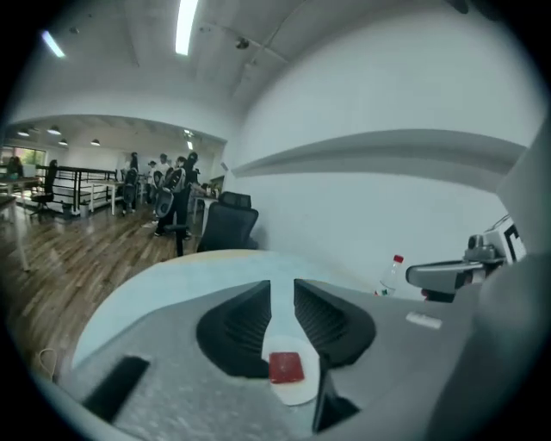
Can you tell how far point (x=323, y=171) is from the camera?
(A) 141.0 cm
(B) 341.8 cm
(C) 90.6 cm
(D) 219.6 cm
(C)
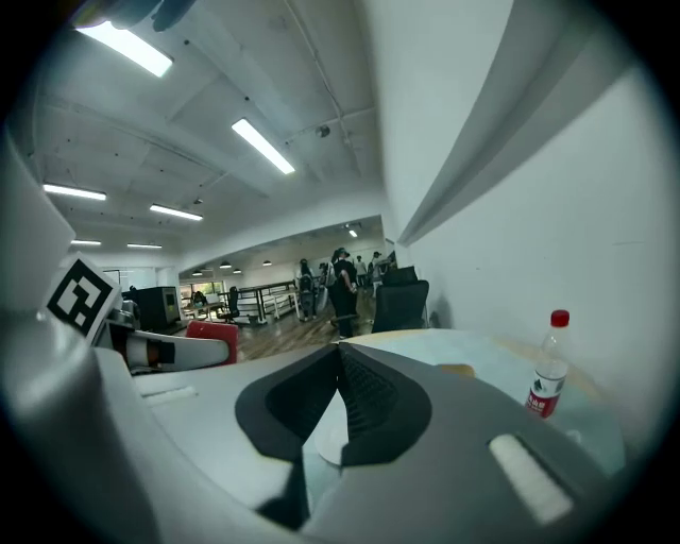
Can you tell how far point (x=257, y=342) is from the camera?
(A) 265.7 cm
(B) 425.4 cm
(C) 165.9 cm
(A)
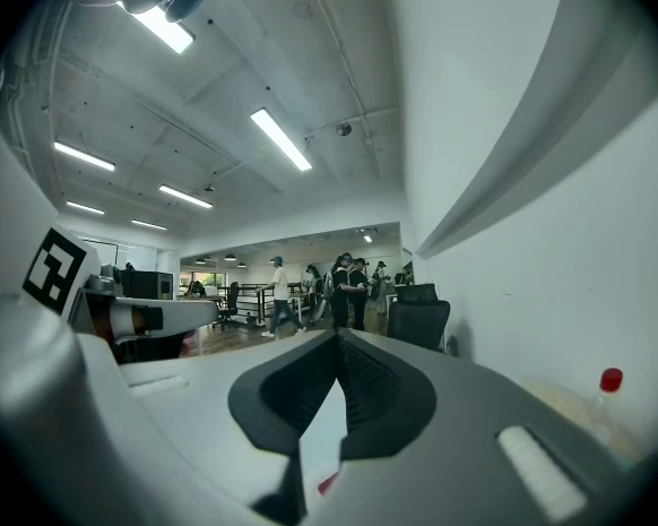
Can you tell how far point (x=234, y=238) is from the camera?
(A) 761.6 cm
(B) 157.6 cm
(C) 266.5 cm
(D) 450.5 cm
(D)
